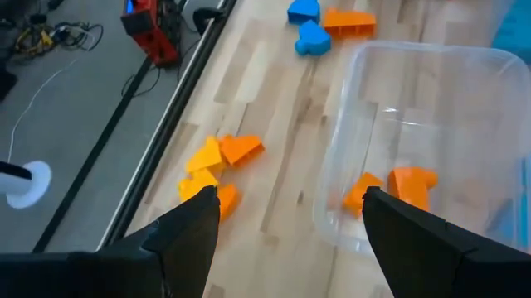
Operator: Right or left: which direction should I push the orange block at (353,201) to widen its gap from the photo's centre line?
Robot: right
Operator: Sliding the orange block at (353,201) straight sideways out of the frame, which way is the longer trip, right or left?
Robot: left
